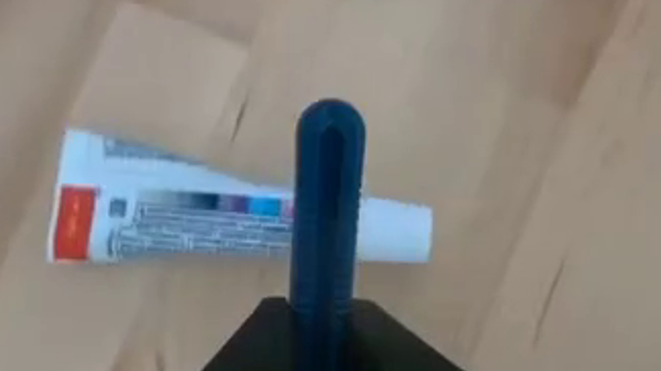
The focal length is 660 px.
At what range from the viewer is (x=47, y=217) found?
0.597ft

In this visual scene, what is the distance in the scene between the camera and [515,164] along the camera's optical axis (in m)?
0.195

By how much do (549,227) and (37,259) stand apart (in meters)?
0.146

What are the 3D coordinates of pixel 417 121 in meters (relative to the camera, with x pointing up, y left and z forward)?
(0.018, -0.024, 0.194)

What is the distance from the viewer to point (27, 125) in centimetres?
18.4

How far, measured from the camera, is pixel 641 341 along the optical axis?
19.4cm

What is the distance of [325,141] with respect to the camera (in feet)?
0.323

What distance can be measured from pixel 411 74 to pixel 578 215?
0.204 ft

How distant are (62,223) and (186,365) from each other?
52 millimetres

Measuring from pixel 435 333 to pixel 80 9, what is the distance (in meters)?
0.138

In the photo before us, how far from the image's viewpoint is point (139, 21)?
7.47 inches

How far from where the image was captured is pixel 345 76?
0.634 feet

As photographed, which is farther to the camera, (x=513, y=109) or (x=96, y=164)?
(x=513, y=109)

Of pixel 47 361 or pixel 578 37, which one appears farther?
pixel 578 37

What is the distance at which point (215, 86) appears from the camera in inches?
7.47

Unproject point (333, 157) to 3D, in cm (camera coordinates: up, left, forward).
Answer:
(0.4, 0.0, 9.9)

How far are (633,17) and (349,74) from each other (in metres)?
0.084

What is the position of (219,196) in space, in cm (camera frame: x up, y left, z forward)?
(-0.3, 2.9, 16.8)

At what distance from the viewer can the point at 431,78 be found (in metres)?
0.195

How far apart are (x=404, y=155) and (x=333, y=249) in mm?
95
